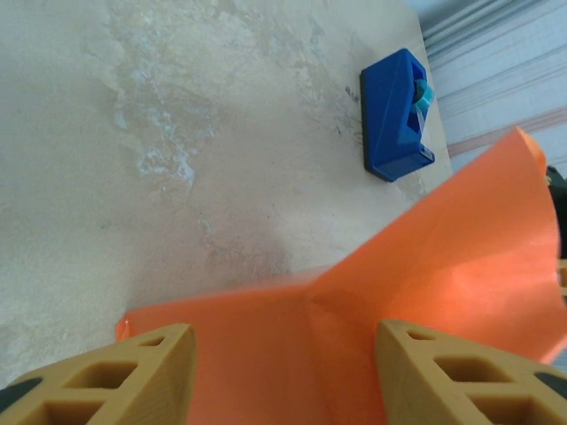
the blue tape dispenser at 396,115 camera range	415 millimeters
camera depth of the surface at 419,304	92 millimeters
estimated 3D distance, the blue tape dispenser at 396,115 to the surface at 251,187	227 millimeters
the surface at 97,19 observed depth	227 millimeters
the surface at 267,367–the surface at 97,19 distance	242 millimeters
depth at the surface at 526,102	641 millimeters
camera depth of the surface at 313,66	397 millimeters
